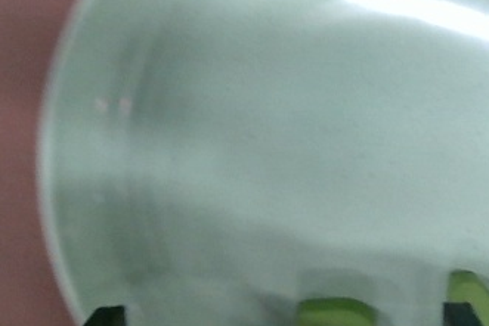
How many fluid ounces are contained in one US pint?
16 fluid ounces
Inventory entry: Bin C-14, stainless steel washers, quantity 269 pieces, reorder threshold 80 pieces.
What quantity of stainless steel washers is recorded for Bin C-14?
The recorded quantity is 269 pieces.
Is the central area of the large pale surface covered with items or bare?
The central area of the pale surface is bare.
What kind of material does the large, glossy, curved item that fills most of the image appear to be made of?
It appears to be made of a smooth, glossy material such as plastic or glazed ceramic.
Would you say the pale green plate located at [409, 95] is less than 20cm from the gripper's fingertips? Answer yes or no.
yes
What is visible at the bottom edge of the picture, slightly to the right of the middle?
A bright green object with a rounded top is partly visible there, though its exact identity is unclear.
